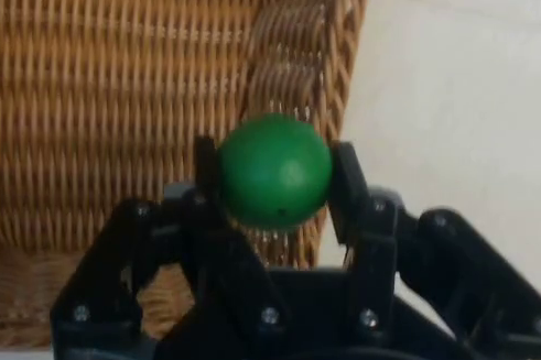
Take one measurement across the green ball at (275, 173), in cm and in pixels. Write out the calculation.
Physical size ≈ 3.8 cm
Edges: (275, 113), (275, 228)
Size in pixels = 228 − 113 = 115 px
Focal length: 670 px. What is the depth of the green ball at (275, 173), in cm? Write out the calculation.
Depth = focal length × physical size / size in pixels = 670 × 3.8 / 115 = 22.1 cm
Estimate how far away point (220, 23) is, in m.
0.32
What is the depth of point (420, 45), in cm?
35.6
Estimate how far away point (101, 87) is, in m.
0.32
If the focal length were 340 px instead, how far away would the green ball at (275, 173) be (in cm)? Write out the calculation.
Depth = focal length × physical size / size in pixels = 340 × 3.8 / 115 = 11.2 cm
